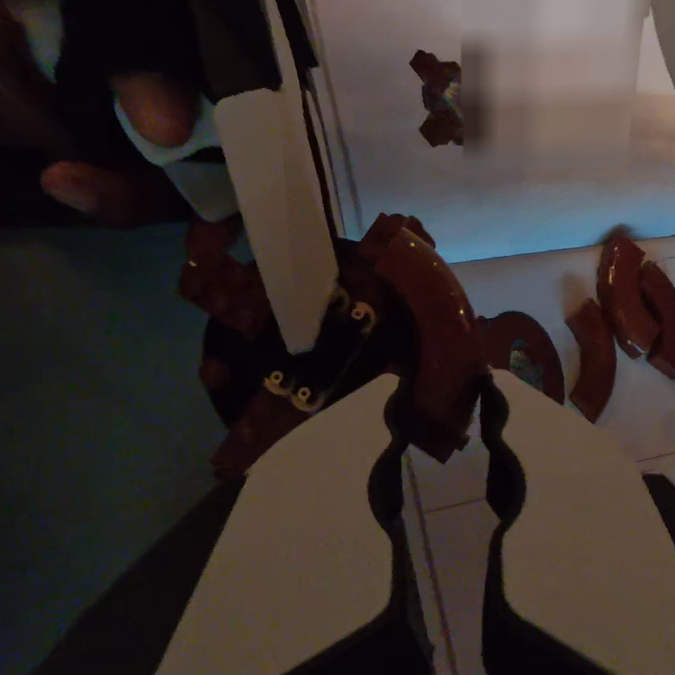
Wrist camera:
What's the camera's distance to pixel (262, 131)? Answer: 13.5 cm
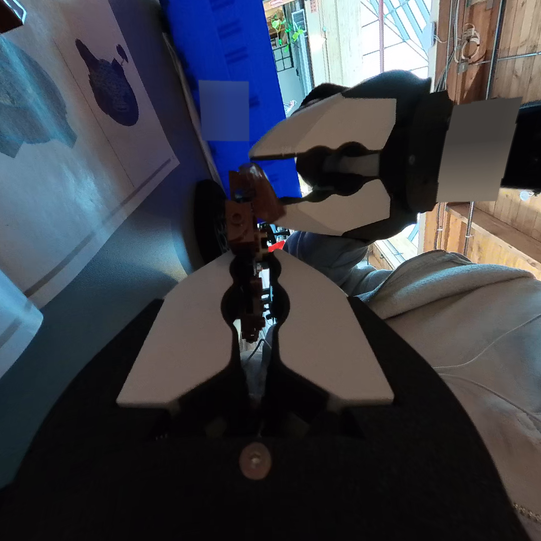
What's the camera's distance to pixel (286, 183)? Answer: 39.2 cm
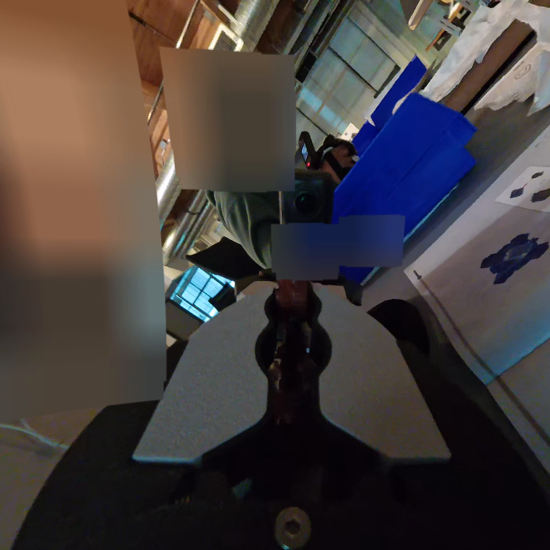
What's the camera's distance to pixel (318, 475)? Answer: 16.7 cm
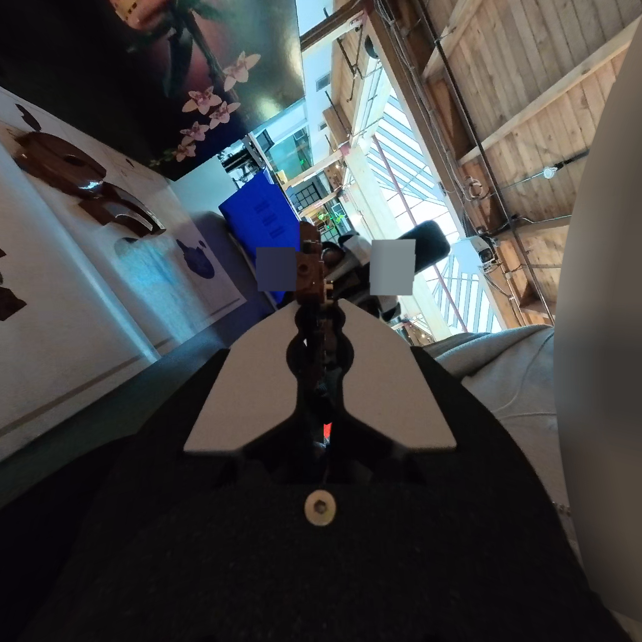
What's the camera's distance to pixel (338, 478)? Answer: 23.2 cm
